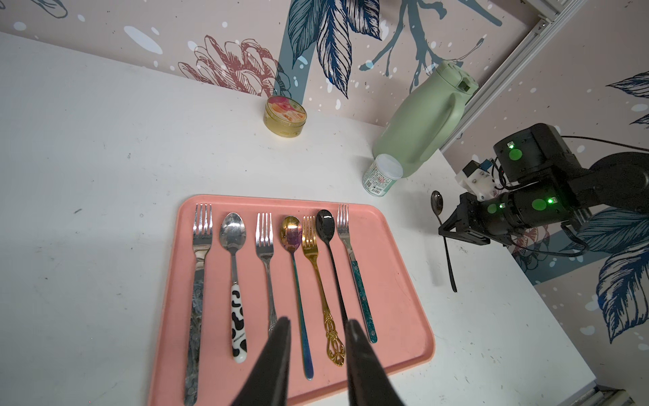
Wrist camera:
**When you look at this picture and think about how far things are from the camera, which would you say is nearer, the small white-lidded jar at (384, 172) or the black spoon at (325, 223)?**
The black spoon

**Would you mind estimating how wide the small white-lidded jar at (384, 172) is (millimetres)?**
60 mm

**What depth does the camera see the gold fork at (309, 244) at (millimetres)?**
387 mm

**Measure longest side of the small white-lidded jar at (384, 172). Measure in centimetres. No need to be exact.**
9 cm

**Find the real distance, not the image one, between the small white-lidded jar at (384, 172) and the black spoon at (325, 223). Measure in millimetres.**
181 mm

